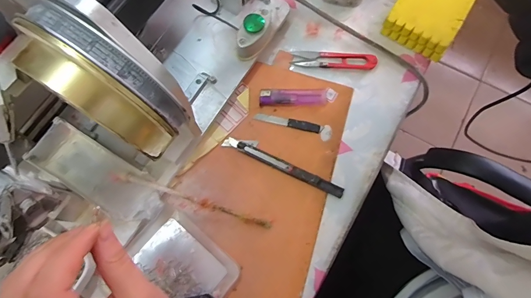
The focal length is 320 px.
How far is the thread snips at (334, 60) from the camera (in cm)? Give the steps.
Edge pixels: (292, 55), (377, 59)
Real span across the view ≈ 10.5 cm
Span in pixels = √((377 - 292)² + (59 - 55)²) = 85 px
Distance = focal length × real span / span in pixels = 320 × 10.5 / 85 = 39.5 cm
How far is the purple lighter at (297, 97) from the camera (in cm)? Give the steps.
Edge pixels: (259, 97), (326, 96)
Real span across the view ≈ 7.9 cm
Span in pixels = √((326 - 259)² + (97 - 96)²) = 67 px
Distance = focal length × real span / span in pixels = 320 × 7.9 / 67 = 37.7 cm
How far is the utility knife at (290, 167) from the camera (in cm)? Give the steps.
Edge pixels: (225, 139), (343, 193)
Real span across the view ≈ 14.4 cm
Span in pixels = √((343 - 225)² + (193 - 139)²) = 130 px
Distance = focal length × real span / span in pixels = 320 × 14.4 / 130 = 35.4 cm
